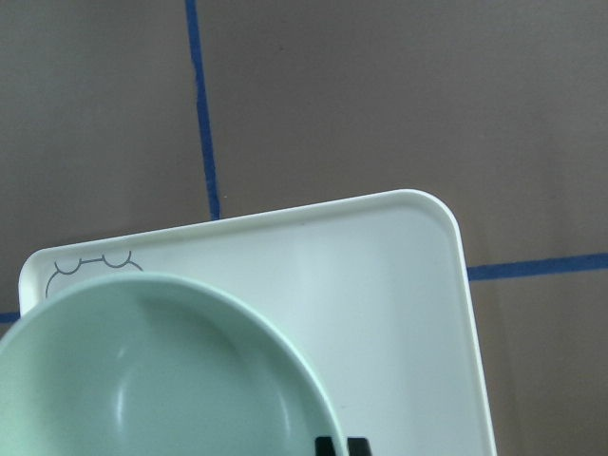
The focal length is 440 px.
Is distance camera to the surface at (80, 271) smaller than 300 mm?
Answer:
no
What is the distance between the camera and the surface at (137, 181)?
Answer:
379 mm
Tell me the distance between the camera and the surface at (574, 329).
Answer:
274 mm
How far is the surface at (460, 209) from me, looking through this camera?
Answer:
297 mm
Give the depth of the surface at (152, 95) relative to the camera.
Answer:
377 mm
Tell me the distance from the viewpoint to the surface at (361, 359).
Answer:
311 mm
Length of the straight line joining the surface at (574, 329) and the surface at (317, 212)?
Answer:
183 mm
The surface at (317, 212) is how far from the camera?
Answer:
325 mm
